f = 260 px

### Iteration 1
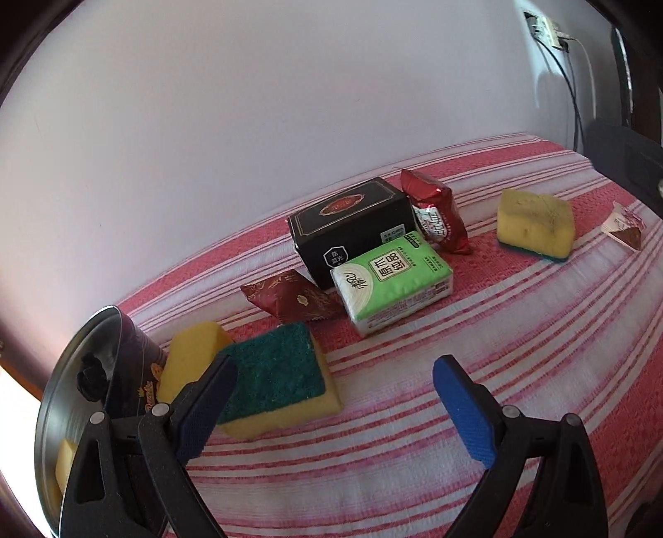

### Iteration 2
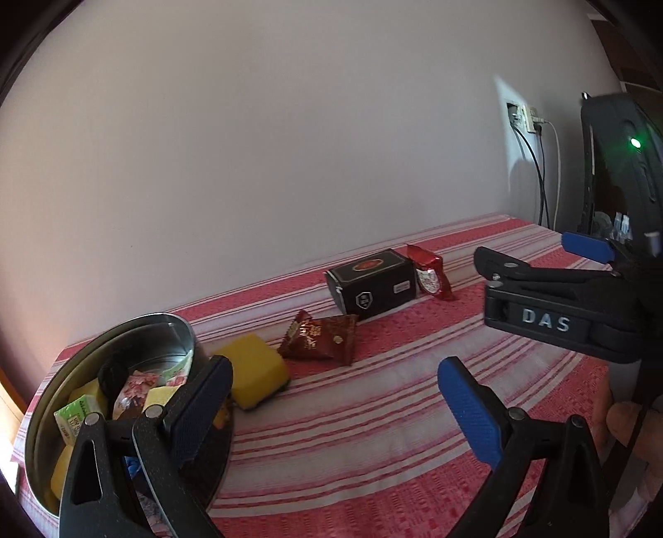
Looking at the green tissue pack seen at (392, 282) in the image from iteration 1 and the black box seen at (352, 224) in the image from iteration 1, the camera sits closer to the green tissue pack.
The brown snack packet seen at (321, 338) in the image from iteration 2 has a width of 41 millimetres.
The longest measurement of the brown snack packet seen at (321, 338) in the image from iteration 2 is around 70 millimetres.
